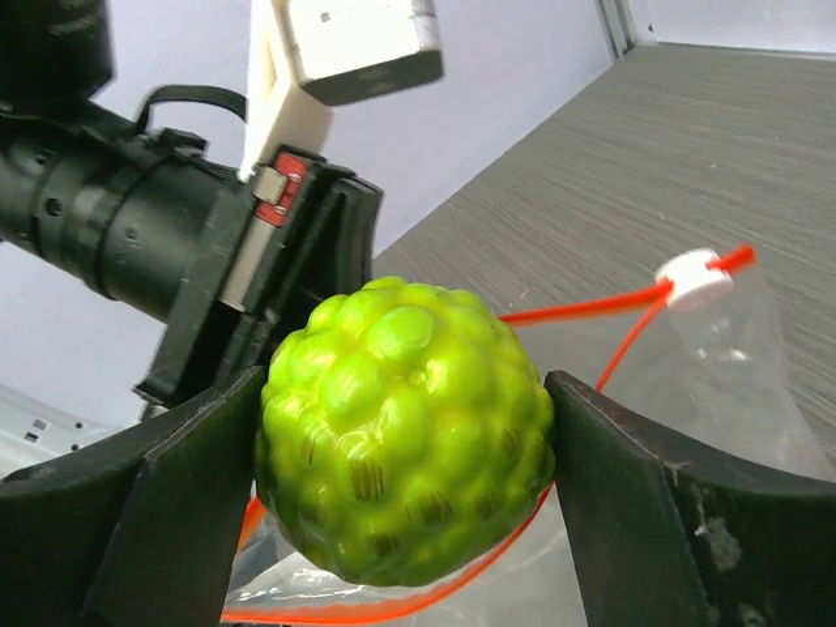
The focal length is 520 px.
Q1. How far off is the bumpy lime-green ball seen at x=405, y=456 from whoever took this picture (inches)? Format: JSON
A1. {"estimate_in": 3.9}

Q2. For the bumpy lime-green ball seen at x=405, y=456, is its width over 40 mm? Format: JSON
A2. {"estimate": true}

